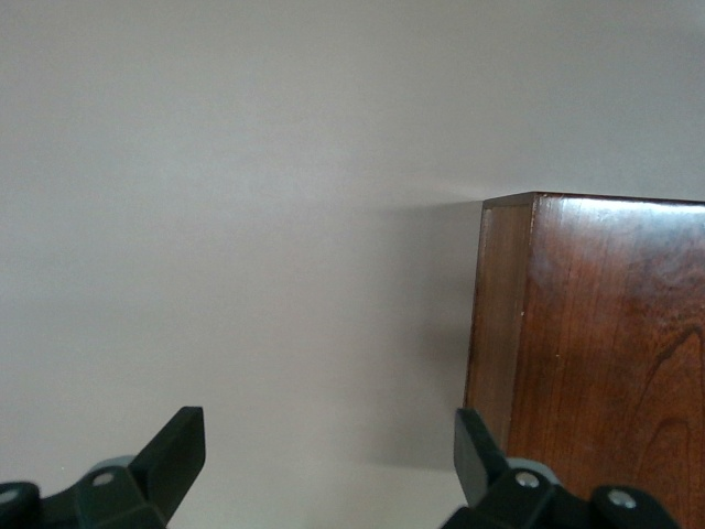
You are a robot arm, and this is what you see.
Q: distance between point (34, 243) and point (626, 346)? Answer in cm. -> 79.3 cm
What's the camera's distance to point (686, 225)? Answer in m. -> 0.380 m
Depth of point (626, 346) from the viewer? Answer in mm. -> 395 mm
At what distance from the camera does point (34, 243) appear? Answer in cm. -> 64.7 cm
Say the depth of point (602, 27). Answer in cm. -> 55.8 cm
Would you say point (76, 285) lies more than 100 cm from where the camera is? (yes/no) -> No
